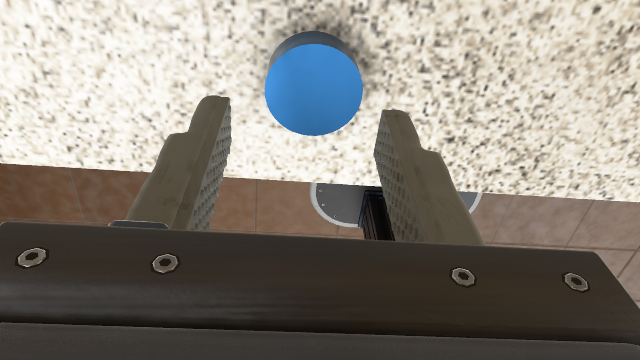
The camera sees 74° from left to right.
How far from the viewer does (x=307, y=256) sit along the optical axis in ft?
0.245

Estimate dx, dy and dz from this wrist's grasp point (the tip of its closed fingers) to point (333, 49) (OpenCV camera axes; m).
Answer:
(0.013, -0.055, 0.083)

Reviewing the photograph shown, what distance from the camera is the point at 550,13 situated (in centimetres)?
26.3

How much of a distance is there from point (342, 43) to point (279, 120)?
0.202 feet

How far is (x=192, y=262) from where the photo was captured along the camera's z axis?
0.071 metres

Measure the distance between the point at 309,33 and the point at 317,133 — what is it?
62 mm

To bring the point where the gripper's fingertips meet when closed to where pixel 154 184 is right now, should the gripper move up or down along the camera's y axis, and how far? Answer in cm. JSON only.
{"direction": "down", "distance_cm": 2.1}

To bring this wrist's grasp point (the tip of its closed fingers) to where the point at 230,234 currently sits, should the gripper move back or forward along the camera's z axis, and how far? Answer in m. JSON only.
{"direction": "back", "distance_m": 0.085}

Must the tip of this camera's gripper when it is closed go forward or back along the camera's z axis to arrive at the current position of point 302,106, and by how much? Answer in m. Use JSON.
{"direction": "forward", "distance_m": 0.103}

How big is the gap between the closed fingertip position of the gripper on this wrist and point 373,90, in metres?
0.138

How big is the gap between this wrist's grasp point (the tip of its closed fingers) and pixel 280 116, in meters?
0.110

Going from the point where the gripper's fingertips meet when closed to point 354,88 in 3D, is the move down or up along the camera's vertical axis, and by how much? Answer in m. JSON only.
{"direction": "up", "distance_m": 0.035}

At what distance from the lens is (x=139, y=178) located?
140.6 cm

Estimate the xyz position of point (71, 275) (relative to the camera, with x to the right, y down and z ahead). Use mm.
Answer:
(-38, 15, 66)

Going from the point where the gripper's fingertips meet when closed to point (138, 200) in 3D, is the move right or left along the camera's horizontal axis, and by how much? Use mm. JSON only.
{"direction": "left", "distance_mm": 38}

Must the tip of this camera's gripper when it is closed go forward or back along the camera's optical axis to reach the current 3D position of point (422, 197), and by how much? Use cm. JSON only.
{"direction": "back", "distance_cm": 4.7}

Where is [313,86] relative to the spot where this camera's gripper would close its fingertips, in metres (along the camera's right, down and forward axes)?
(0.002, -0.036, 0.096)

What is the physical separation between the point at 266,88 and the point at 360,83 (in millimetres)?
57

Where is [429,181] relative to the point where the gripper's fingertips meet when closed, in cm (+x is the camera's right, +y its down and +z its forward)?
(3.7, 2.1, -4.2)

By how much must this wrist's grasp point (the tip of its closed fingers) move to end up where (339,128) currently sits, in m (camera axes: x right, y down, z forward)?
(0.018, -0.013, 0.113)
